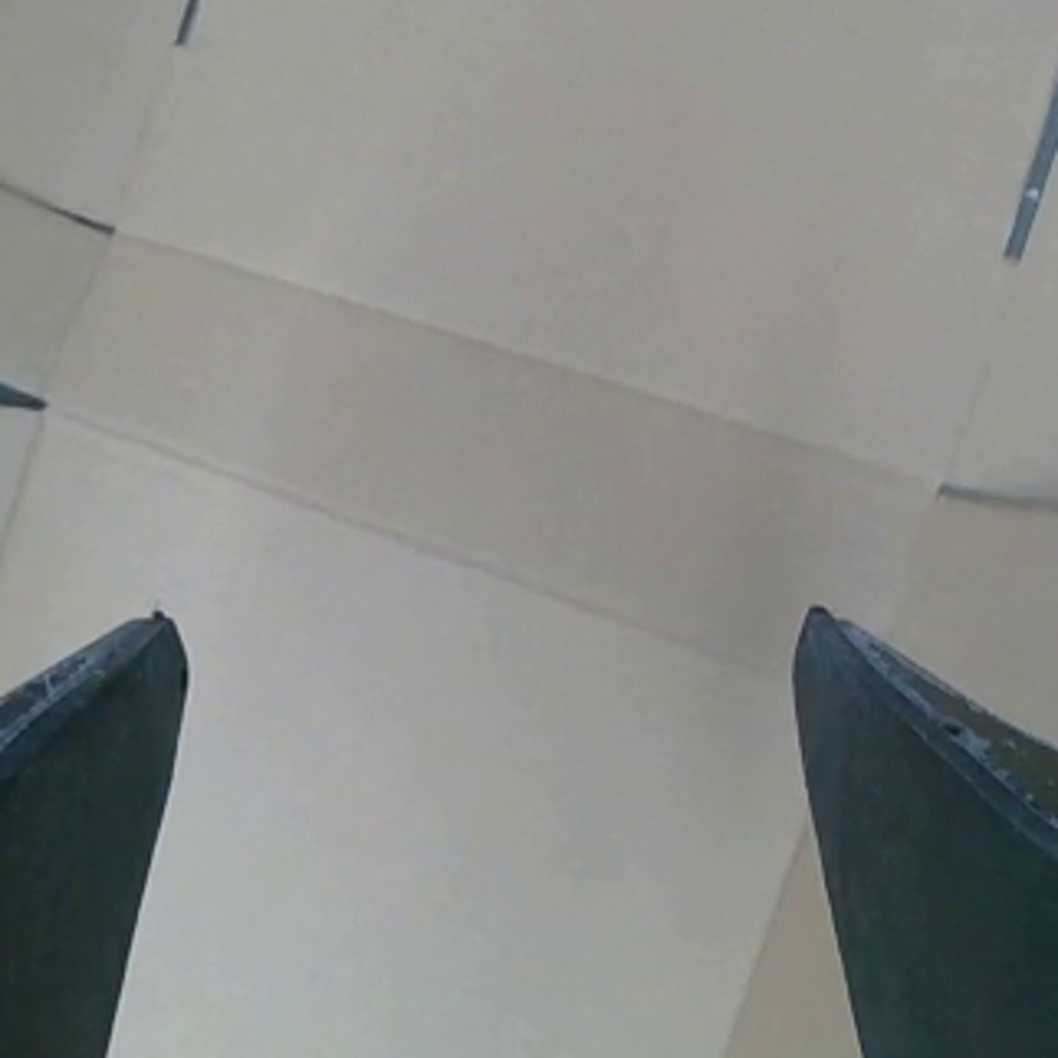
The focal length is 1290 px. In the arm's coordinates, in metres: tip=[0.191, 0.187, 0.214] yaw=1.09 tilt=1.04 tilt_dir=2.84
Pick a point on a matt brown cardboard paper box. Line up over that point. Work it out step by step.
Matt brown cardboard paper box: pixel (524, 313)
Where the gripper would land: (711, 652)
Gap right in the picture ≈ -0.051 m
Gap up in the picture ≈ 0.093 m
Picture right, in the arm's axes = (cos(yaw), sin(yaw)) = (cos(1.09), sin(1.09)) = (0.462, 0.887)
Picture up, in the arm's axes = (-sin(yaw), cos(yaw)) = (-0.887, 0.462)
Move = gap right × picture right + gap up × picture up = -0.051 × (0.462, 0.887) + 0.093 × (-0.887, 0.462) = (-0.106, -0.002) m
Target = tip + move = (0.191, 0.187) + (-0.106, -0.002) = (0.085, 0.185) m
Distance to move = √((-0.106)² + (-0.002)²) = 0.106 m
Lined up before moving (within 0.02 m)? 0.106 ≥ 0.02, so no
